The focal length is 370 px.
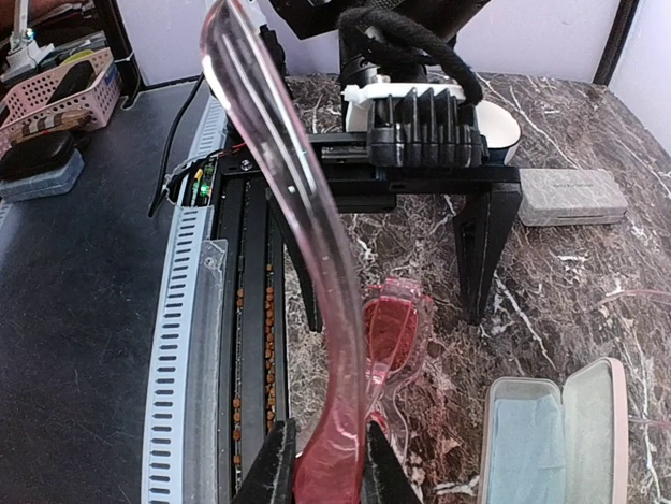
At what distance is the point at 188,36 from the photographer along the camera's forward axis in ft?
1.80

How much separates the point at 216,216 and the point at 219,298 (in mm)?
110

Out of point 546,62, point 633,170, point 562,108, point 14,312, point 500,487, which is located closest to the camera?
point 500,487

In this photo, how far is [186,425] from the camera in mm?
267

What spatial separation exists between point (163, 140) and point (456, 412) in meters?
0.51

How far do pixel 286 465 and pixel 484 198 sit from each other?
158mm

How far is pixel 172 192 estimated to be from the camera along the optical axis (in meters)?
0.42

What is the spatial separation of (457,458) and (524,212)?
0.882 ft

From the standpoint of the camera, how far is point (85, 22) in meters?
0.85

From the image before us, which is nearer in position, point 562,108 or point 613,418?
point 613,418

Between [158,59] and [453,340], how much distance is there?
671 millimetres

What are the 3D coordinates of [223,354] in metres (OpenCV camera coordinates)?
(-0.098, 0.090, 0.308)

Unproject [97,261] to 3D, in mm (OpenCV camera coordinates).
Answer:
(-275, 11, 364)

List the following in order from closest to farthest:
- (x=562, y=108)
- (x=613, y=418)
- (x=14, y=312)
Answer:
(x=613, y=418)
(x=14, y=312)
(x=562, y=108)

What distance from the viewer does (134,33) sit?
51.6 cm

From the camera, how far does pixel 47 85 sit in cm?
56.9

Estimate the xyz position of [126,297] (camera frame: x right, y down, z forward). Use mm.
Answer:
(-216, 47, 337)

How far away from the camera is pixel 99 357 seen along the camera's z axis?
0.30 m

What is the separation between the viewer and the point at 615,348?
0.29m

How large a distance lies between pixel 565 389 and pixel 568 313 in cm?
9.2

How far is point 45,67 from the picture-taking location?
73.9cm

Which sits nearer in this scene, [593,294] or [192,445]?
[192,445]

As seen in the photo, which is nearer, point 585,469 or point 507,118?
point 585,469
